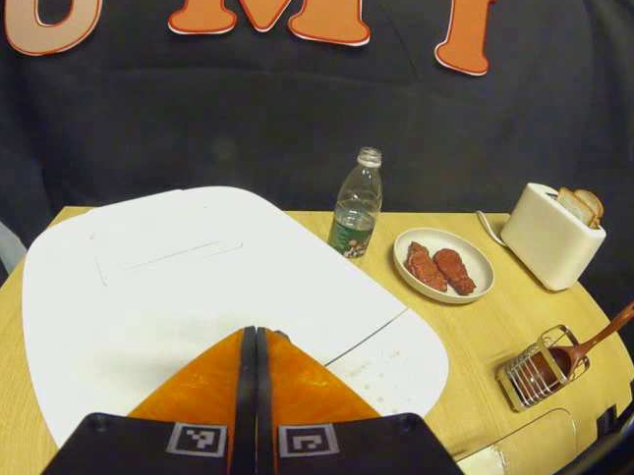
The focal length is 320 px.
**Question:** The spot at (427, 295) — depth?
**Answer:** roughly 18.5 in

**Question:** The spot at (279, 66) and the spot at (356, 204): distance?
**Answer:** roughly 12.8 in

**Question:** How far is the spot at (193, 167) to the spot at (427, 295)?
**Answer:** roughly 20.6 in

